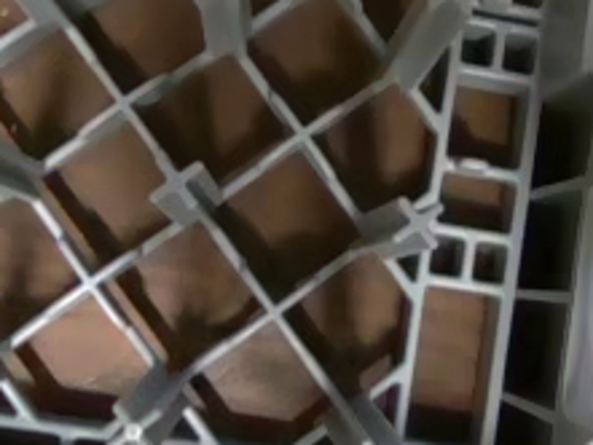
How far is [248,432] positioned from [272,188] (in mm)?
77

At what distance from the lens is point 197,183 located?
0.261m

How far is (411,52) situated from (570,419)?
0.340ft

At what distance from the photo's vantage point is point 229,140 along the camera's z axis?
10.97 inches

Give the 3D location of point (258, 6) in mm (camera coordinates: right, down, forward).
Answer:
(-11, -69, 280)

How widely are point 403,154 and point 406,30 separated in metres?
0.061

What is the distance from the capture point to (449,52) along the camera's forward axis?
0.271 metres

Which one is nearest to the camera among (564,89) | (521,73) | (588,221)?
(588,221)

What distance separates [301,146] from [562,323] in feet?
0.311

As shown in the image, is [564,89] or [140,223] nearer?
[564,89]

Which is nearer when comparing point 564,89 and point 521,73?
point 564,89

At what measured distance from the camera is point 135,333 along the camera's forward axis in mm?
273

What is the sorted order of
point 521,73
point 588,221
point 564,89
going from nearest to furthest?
point 588,221
point 564,89
point 521,73

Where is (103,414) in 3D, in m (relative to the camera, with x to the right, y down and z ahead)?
(-0.059, 0.059, 0.275)

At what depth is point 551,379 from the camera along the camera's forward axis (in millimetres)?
236

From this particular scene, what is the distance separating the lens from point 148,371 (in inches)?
10.78

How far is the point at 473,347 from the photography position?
10.86 inches

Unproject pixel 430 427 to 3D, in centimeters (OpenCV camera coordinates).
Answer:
(4.3, 6.5, 27.4)

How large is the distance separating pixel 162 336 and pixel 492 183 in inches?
4.50

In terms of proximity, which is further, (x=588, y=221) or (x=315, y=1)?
(x=315, y=1)

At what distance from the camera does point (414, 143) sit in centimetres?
27.8

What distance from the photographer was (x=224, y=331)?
0.276m
